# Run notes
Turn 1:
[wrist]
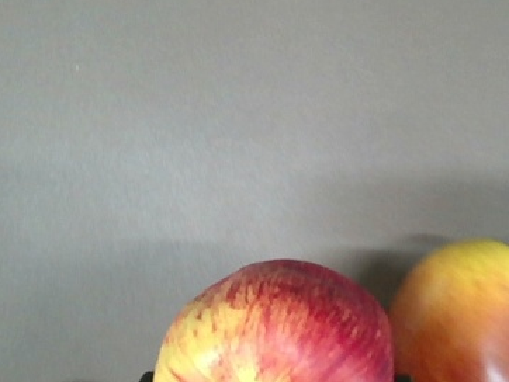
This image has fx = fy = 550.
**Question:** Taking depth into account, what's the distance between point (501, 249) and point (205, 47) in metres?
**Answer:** 0.157 meters

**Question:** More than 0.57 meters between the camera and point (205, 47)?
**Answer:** no

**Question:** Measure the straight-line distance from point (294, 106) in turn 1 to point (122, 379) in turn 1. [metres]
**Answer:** 0.152 meters

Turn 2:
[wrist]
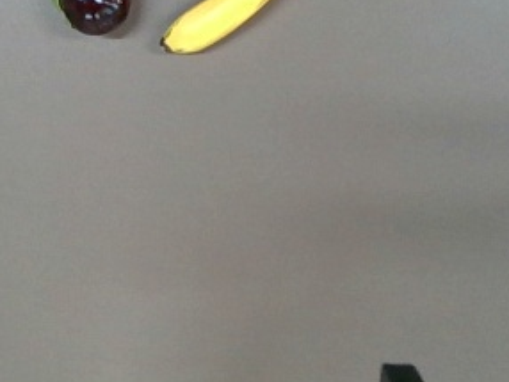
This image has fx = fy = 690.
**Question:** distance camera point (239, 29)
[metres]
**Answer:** 0.612 meters

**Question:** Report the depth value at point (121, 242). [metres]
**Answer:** 0.658 meters

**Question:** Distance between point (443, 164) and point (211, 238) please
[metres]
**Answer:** 0.228 meters

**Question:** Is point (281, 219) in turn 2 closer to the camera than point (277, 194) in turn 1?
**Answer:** no

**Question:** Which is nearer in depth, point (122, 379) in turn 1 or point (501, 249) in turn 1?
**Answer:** point (501, 249) in turn 1

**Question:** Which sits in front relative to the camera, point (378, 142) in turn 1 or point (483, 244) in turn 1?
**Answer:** point (483, 244) in turn 1

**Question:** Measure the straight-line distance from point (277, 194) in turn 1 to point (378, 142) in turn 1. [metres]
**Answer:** 0.051 meters

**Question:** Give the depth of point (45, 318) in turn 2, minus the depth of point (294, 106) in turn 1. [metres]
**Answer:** 0.429 meters

